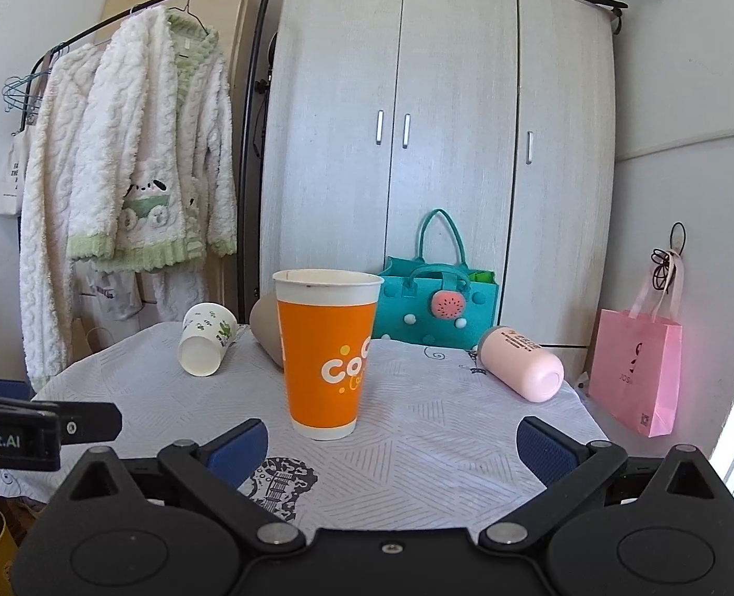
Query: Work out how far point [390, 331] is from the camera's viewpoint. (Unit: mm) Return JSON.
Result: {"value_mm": 924}
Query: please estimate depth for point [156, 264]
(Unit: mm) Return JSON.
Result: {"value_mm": 751}
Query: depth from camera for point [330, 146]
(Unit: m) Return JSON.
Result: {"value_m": 1.000}
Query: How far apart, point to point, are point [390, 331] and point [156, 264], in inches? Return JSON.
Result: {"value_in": 22.3}
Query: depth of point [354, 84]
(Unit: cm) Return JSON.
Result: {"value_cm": 95.8}
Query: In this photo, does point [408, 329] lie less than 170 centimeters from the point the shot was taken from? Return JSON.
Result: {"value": true}
